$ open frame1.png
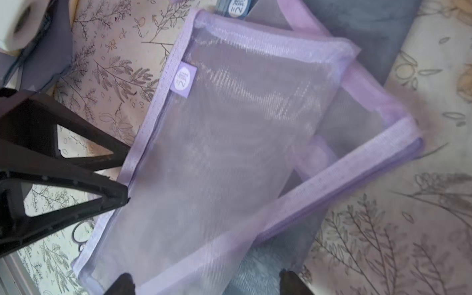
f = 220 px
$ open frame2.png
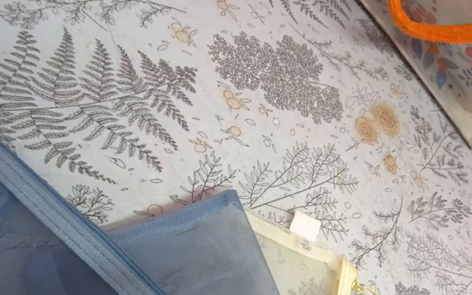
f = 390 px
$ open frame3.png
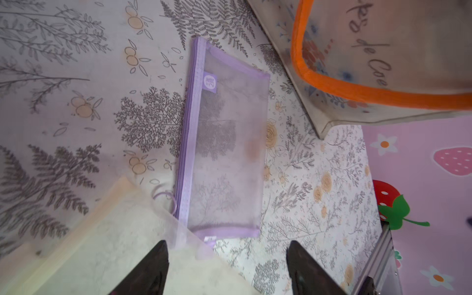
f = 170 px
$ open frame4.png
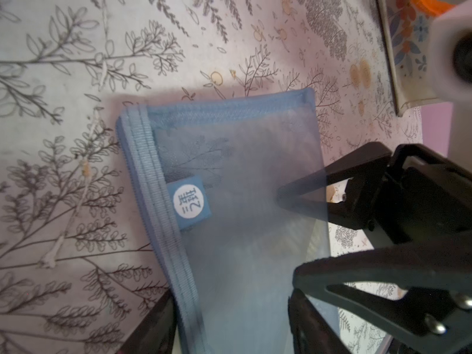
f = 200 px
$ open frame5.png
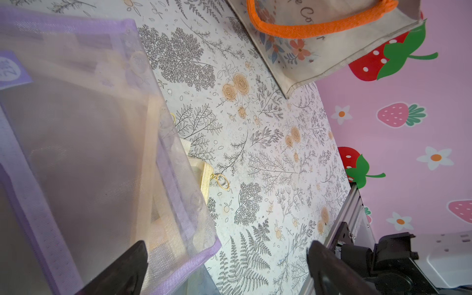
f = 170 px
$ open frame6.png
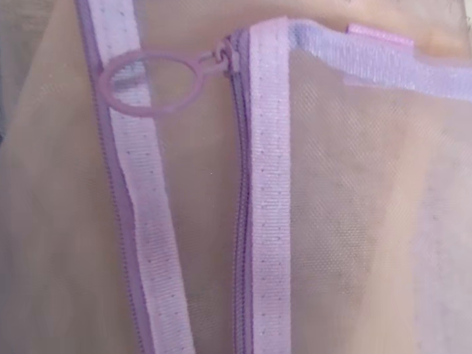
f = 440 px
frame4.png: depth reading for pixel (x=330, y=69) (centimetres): 21.7
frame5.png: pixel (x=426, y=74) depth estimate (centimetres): 40.6
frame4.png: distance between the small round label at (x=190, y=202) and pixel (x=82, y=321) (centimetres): 6.1
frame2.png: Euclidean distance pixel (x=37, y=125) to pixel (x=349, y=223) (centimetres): 21.2
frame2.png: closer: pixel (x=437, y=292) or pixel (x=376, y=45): pixel (x=437, y=292)
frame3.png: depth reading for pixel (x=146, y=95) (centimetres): 16.1
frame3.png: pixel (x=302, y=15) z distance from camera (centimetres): 15.6
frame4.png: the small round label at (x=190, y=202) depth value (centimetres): 10.4
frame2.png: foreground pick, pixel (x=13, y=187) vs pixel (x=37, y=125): pixel (x=13, y=187)
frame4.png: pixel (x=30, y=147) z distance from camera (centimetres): 7.3
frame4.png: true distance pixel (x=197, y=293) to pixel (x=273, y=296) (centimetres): 6.2
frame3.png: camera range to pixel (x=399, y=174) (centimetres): 45.7
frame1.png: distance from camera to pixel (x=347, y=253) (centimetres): 12.9
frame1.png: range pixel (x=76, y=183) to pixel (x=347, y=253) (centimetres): 15.9
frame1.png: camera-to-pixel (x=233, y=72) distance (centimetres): 15.0
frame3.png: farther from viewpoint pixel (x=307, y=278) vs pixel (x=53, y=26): pixel (x=53, y=26)
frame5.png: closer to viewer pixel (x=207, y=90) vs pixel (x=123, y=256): pixel (x=123, y=256)
